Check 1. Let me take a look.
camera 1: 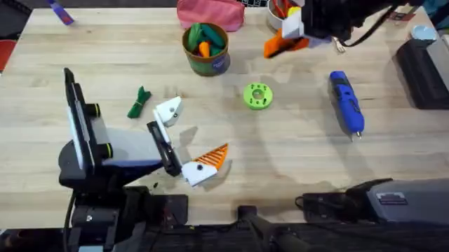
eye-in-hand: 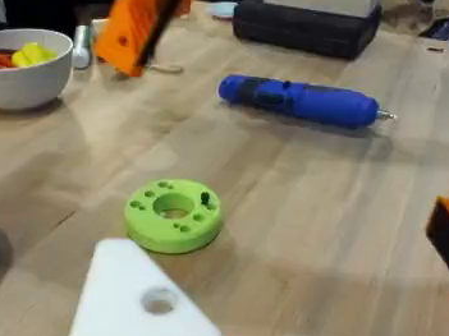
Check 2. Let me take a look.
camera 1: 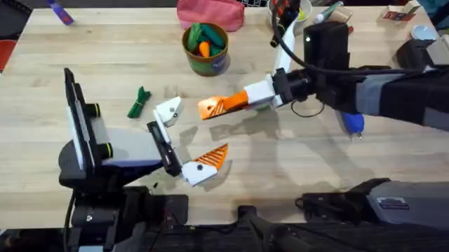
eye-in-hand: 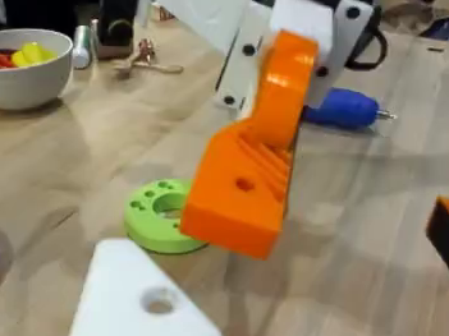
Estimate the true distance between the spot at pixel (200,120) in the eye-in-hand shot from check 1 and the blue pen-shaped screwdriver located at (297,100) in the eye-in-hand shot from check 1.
Roughly 0.125 metres in a straight line.
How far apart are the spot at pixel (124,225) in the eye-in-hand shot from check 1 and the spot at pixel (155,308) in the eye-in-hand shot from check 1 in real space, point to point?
approx 0.301 metres
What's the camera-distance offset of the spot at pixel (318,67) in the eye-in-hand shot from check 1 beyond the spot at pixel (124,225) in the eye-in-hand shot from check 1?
About 0.334 metres.
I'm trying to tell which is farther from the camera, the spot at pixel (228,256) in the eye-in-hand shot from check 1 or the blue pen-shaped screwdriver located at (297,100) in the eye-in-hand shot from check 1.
The blue pen-shaped screwdriver located at (297,100) in the eye-in-hand shot from check 1, it's more distant.
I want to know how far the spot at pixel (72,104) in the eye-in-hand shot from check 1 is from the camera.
I'd say 0.631 metres.
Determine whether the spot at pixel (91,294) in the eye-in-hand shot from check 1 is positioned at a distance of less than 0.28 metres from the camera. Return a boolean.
true
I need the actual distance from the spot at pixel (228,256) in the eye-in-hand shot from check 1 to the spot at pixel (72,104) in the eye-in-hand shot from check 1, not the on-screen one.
roughly 0.352 metres
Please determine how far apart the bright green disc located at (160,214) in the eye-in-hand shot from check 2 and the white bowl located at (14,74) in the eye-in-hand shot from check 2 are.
It's about 0.260 metres.
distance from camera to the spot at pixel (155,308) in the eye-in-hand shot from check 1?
0.136 metres or so.
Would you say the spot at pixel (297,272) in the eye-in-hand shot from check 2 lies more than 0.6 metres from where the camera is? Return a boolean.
false
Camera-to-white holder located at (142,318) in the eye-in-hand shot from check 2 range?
Close to 0.127 metres.
